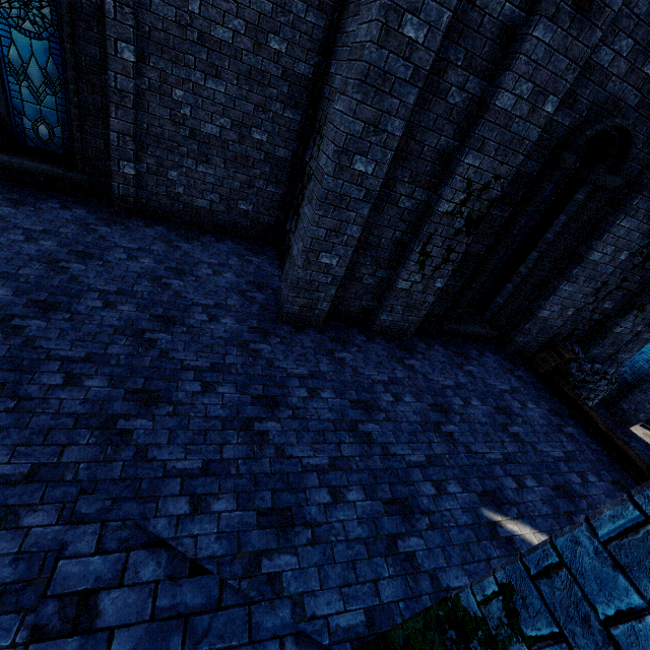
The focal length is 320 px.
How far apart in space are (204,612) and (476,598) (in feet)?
7.43

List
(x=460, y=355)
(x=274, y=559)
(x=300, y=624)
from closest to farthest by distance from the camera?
(x=300, y=624)
(x=274, y=559)
(x=460, y=355)

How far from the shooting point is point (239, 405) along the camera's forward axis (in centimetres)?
428

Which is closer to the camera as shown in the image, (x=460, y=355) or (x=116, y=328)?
(x=116, y=328)

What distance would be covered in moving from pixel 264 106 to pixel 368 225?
357cm

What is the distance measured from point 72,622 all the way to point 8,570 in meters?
0.63

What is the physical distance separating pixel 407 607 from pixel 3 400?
4568 mm

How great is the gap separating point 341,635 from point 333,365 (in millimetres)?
3390

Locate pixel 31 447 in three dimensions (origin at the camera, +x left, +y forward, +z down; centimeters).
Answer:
(282, 313, 118)

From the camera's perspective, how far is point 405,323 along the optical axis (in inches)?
263

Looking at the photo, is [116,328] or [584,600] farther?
[116,328]

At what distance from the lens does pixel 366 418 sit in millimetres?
4836

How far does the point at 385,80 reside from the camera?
3957 millimetres

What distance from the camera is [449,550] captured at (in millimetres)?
3693

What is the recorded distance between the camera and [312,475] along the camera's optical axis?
385 cm

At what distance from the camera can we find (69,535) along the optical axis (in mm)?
2729

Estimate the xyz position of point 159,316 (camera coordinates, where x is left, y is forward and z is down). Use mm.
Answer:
(2581, 5082, -135)

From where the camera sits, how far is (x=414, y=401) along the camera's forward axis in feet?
18.1

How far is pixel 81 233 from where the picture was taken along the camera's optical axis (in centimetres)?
611

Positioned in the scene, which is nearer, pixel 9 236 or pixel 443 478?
pixel 443 478

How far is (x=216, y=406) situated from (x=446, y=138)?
16.4 ft

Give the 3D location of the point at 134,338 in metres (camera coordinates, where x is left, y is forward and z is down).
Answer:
(2.68, 4.57, 0.19)

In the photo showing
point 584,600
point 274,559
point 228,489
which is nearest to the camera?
point 584,600
